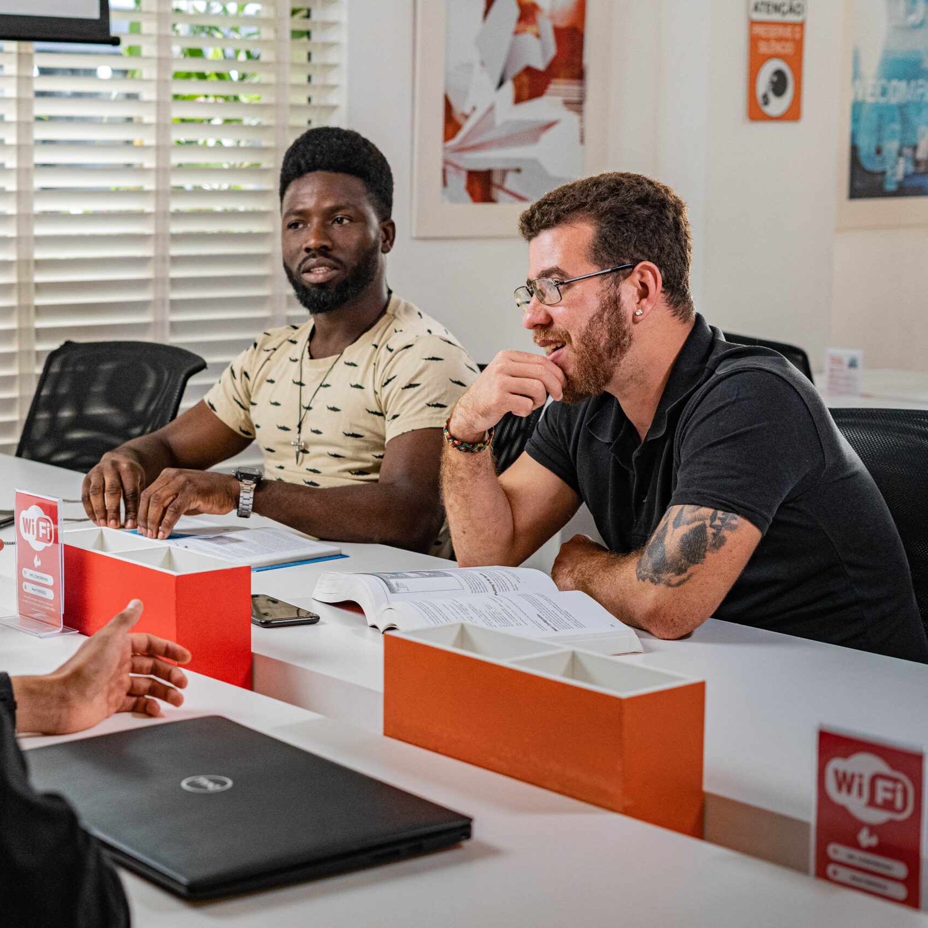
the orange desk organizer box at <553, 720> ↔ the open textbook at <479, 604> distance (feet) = 1.3
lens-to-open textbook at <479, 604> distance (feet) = 6.3
